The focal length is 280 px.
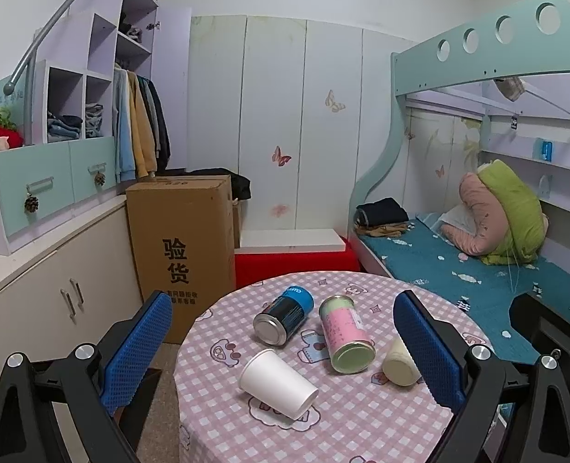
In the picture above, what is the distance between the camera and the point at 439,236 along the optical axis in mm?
1689

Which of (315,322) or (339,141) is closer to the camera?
(315,322)

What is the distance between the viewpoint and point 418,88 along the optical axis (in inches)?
53.08

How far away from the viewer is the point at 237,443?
26.5cm

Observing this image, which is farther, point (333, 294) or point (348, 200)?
point (348, 200)

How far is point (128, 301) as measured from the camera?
1.107 m

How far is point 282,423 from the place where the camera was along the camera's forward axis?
0.299m

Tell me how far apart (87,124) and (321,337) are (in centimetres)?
120.8

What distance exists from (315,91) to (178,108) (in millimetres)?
869

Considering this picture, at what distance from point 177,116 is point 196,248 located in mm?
908

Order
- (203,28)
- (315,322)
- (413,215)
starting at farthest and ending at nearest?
(413,215)
(203,28)
(315,322)

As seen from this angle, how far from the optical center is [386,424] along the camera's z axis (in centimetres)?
28.7

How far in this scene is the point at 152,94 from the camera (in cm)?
134.1

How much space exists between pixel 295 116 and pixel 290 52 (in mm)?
431

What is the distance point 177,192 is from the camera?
106.1cm

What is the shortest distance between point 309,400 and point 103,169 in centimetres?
118.8

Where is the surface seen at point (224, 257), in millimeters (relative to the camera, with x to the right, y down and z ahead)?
(-260, 114, 1191)

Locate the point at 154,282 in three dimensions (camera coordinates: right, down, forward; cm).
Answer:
(-60.8, 24.3, 120.7)

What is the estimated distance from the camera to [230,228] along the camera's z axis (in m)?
1.329

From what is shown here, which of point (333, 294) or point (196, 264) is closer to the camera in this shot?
point (333, 294)

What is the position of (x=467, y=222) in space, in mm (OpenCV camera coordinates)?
(1117, -36, 1473)

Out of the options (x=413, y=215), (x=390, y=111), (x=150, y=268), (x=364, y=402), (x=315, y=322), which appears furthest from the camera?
(x=413, y=215)

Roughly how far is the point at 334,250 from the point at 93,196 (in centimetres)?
129.5
